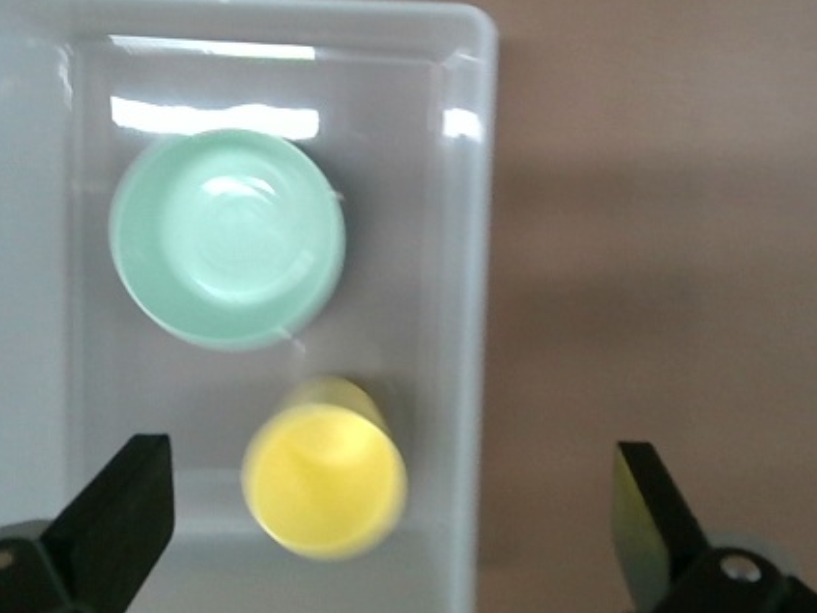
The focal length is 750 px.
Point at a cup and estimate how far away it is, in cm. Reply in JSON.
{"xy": [323, 467], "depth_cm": 43.0}
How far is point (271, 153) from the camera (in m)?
0.446
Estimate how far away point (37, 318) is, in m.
0.409
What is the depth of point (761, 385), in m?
0.485
